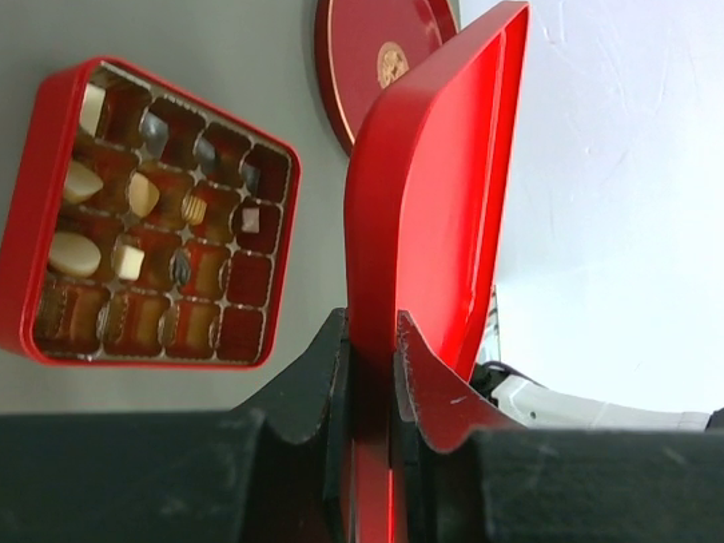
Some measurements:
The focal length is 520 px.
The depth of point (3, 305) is 30 cm.
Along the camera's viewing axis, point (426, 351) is 11 cm out.
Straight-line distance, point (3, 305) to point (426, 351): 29 cm.
